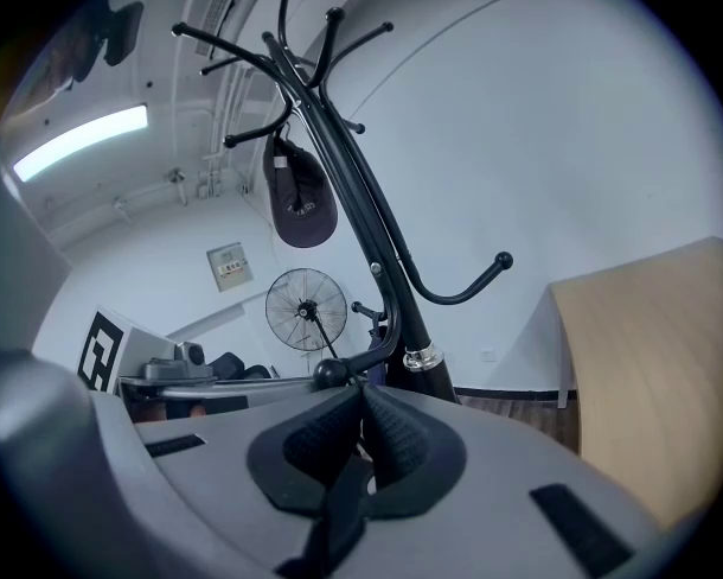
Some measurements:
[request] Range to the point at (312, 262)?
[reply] about 1.95 metres
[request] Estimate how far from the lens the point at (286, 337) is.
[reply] about 1.69 metres
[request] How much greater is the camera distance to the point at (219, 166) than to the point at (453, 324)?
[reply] about 0.72 metres
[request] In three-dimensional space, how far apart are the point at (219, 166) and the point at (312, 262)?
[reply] about 1.88 metres
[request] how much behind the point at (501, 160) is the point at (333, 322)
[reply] about 1.24 metres
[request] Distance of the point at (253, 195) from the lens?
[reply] about 2.47 metres
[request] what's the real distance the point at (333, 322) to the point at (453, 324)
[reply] about 1.18 metres
